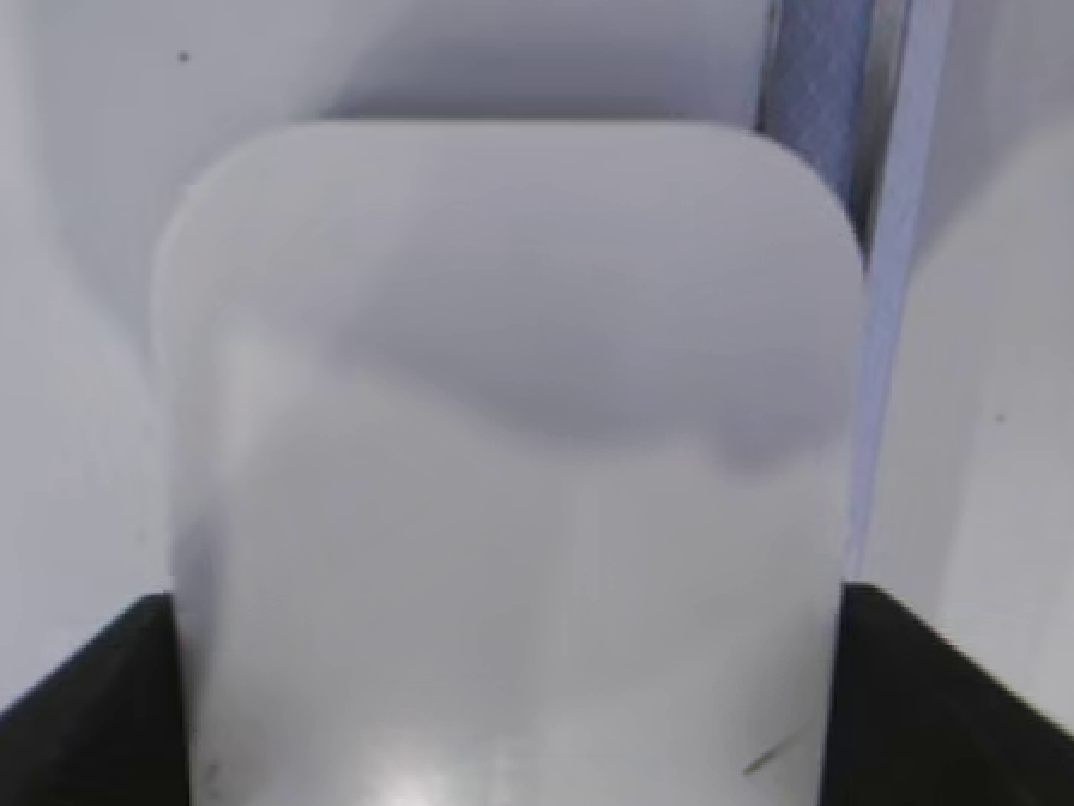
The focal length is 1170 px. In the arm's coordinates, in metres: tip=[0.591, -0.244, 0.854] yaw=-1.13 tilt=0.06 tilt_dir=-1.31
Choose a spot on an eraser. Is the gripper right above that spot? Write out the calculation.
Eraser: pixel (509, 437)
Spot straight below the gripper: (502, 663)
Error right in the image ≈ 0.000 m
Error up in the image ≈ 0.030 m
Image right, in the arm's axes = (cos(yaw), sin(yaw)) = (cos(-1.13), sin(-1.13)) = (0.427, -0.904)
Image up, in the arm's axes = (-sin(yaw), cos(yaw)) = (0.904, 0.427)
Move = error right · image right + error up · image up = 0.000 · (0.427, -0.904) + 0.030 · (0.904, 0.427) = (0.027, 0.013) m
New position = tip + move = (0.591, -0.244) + (0.027, 0.013) = (0.618, -0.231) m
Distance to move = √(0.027² + 0.013²) = 0.030 m
Lined up (within 0.02 m)? 0.030 ≥ 0.02, so no
